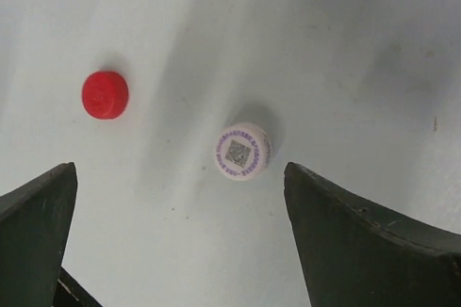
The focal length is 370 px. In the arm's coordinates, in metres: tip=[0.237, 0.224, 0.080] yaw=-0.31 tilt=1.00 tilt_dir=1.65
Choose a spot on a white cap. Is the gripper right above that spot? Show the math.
White cap: at (244, 149)
Going straight down, the gripper lands at: (231, 162)
Gap right in the image: about 0.008 m
Gap up in the image: about 0.007 m
Image right, in the arm's axes = (cos(yaw), sin(yaw)) = (cos(-0.31), sin(-0.31)) = (0.952, -0.305)
Image up, in the arm's axes = (-sin(yaw), cos(yaw)) = (0.305, 0.952)
Move = gap right * image right + gap up * image up = 0.008 * (0.952, -0.305) + 0.007 * (0.305, 0.952) = (0.010, 0.004) m
Target = tip + move = (0.237, 0.224) + (0.010, 0.004) = (0.247, 0.228) m
Distance to move = sqrt(0.010^2 + 0.004^2) = 0.011 m
Lined up (within 0.02 m)? 0.011 < 0.02, so yes
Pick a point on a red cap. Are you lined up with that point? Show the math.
Red cap: at (106, 88)
Going straight down, the gripper lands at: (231, 162)
Gap right in the image: about -0.083 m
Gap up in the image: about 0.044 m
Image right, in the arm's axes = (cos(yaw), sin(yaw)) = (cos(-0.31), sin(-0.31)) = (0.952, -0.305)
Image up, in the arm's axes = (-sin(yaw), cos(yaw)) = (0.305, 0.952)
Move = gap right * image right + gap up * image up = -0.083 * (0.952, -0.305) + 0.044 * (0.305, 0.952) = (-0.066, 0.067) m
Target = tip + move = (0.237, 0.224) + (-0.066, 0.067) = (0.171, 0.291) m
Distance to move = sqrt((-0.066)^2 + 0.067^2) = 0.094 m
Lined up (within 0.02 m)? 0.094 >= 0.02, so no
